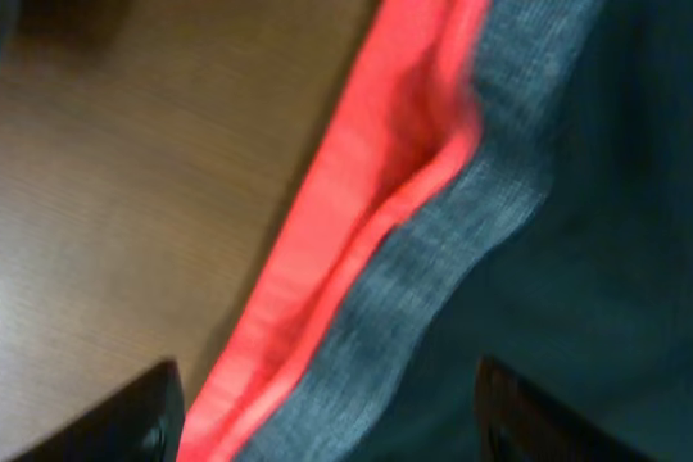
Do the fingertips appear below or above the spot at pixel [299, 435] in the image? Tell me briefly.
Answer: In the image, the fingertips are above the spot at pixel [299, 435].
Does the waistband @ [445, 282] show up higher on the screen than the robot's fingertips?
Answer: Yes.
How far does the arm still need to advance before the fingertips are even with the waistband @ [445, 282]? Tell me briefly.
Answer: The waistband @ [445, 282] lies ahead of the gripper tips, along the gripper axis, by 0.069 m.
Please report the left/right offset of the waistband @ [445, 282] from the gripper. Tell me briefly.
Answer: Laterally, the waistband @ [445, 282] lies away from the gripper tips by 0.046 m right.
